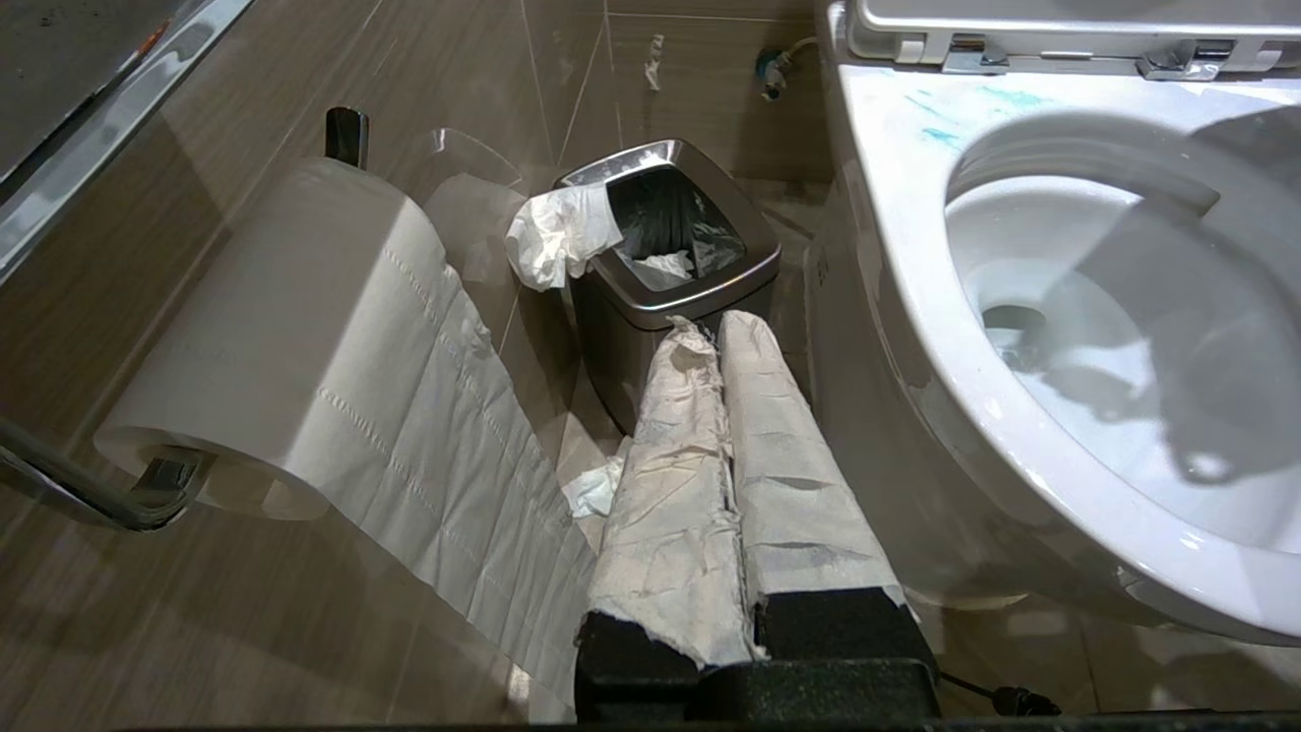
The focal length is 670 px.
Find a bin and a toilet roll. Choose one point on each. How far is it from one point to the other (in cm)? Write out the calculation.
Bin: pixel (651, 306), depth ≈ 59.8 cm
Toilet roll: pixel (275, 336), depth ≈ 18.1 cm
Difference across the image ≈ 11.4 cm
Depth difference = 59.8 - 18.1 = 41.7 cm
Distance = √(difference across the image² + depth difference²) = √(11.4² + 41.7²) = 43.2 cm
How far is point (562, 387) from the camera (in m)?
0.84
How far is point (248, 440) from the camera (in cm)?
16.6
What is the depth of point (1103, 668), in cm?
69.2
